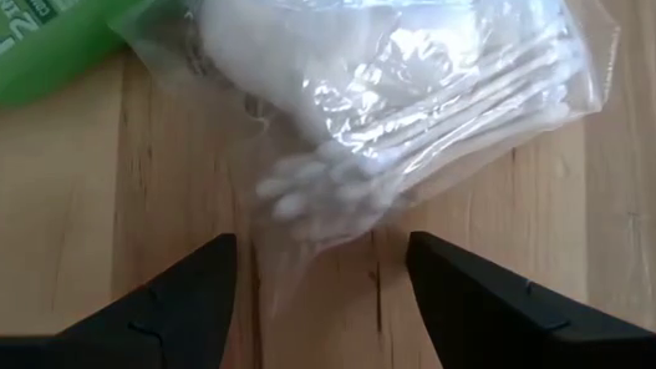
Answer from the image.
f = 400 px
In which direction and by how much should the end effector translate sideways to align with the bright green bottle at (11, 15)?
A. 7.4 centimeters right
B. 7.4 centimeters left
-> B.
